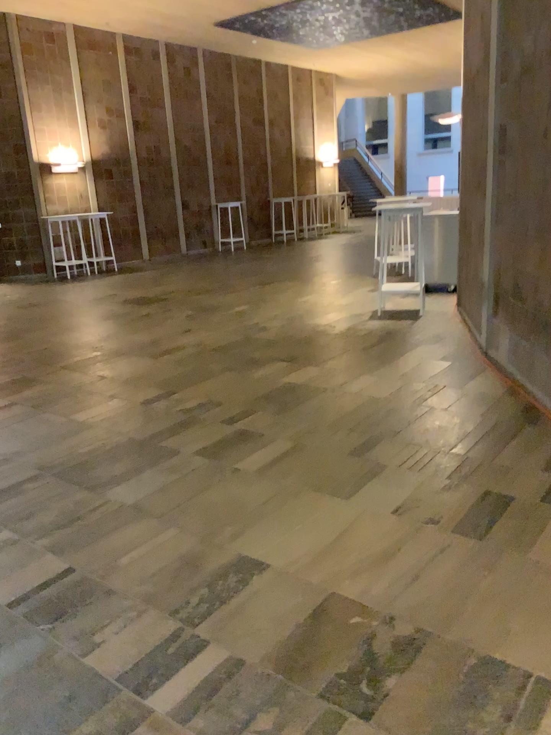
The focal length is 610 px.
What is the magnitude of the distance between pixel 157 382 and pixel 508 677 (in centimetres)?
353

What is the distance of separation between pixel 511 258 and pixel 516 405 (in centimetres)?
120

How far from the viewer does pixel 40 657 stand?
2025 mm

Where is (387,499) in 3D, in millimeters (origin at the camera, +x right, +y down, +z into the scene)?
(546, 676, 2941)

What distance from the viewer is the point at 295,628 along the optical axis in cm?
210

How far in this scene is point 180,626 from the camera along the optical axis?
7.02 feet

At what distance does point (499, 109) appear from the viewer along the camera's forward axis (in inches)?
172

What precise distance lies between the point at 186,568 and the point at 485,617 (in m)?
1.15

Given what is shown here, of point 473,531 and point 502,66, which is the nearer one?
point 473,531

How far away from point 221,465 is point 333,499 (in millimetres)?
731

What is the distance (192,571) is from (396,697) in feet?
3.16

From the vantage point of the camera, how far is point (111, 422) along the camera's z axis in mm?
4109

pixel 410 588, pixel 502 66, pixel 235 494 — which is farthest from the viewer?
pixel 502 66

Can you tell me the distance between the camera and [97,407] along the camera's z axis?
439cm

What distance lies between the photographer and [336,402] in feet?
14.1

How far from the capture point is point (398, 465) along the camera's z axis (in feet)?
10.8

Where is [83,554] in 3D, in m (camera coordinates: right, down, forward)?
(-0.82, 0.83, 2.60)

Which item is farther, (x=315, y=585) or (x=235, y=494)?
(x=235, y=494)

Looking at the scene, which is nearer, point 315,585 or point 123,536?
point 315,585

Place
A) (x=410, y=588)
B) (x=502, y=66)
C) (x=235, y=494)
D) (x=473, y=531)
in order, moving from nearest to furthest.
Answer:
(x=410, y=588), (x=473, y=531), (x=235, y=494), (x=502, y=66)

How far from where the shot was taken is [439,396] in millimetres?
4258

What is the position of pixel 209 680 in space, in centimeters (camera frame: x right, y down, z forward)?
(-20, 100, 190)

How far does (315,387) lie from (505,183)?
2.05 metres
